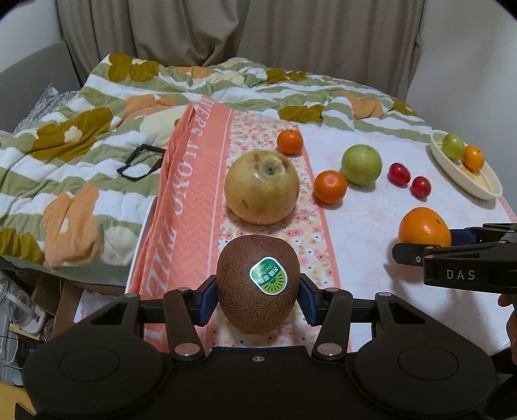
Query: Looking at the brown kiwi, how wide is it in centimetres? Just the number.
Result: 4.6
Query: Between the rumpled quilt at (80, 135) and the brown kiwi, which is further from where the shot was taken?
Result: rumpled quilt
